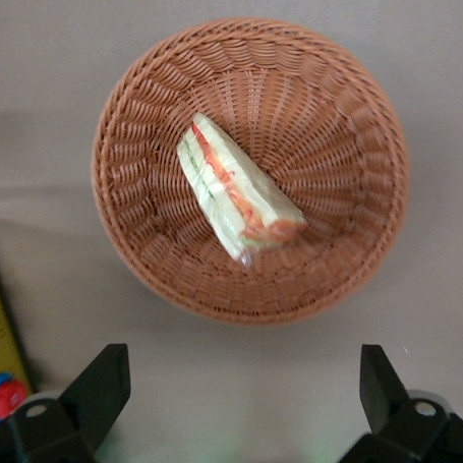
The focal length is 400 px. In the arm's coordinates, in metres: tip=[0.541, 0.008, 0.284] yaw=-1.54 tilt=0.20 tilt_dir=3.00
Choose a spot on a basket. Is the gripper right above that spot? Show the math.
Basket: at (289, 94)
Where the gripper would land: (266, 225)
Gap right in the image ≈ 0.017 m
Gap up in the image ≈ 0.090 m
Image right, in the arm's axes = (cos(yaw), sin(yaw)) = (cos(-1.54), sin(-1.54)) = (0.031, -1.000)
Image up, in the arm's axes = (-sin(yaw), cos(yaw)) = (1.000, 0.031)
Move = gap right × image right + gap up × image up = 0.017 × (0.031, -1.000) + 0.090 × (1.000, 0.031) = (0.091, -0.014) m
New position = tip + move = (0.541, 0.008) + (0.091, -0.014) = (0.632, -0.006) m
Distance to move = √(0.091² + (-0.014)²) = 0.092 m
Lined up (within 0.02 m)? 0.092 ≥ 0.02, so no
